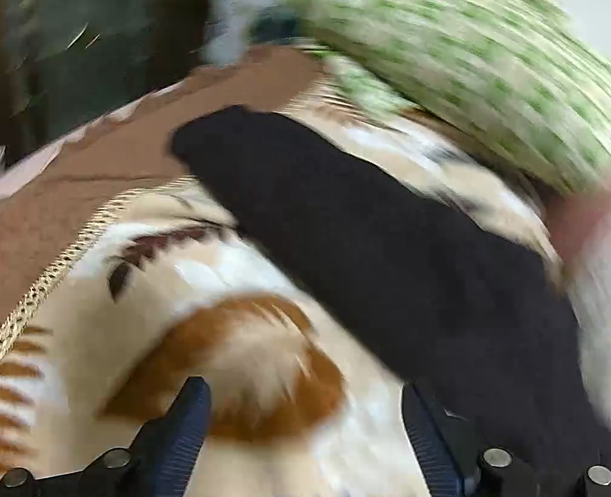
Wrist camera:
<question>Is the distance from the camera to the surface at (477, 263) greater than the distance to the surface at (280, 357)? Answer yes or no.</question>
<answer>Yes</answer>
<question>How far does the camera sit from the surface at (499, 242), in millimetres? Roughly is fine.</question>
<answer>Approximately 312 millimetres</answer>
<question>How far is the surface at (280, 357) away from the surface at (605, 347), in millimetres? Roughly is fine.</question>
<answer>Approximately 350 millimetres</answer>
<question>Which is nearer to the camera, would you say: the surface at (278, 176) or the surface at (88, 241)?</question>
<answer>The surface at (88, 241)</answer>
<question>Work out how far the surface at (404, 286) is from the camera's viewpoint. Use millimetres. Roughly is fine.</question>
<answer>Approximately 274 millimetres</answer>
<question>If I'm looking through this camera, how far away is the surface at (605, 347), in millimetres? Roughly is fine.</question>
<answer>Approximately 298 millimetres</answer>
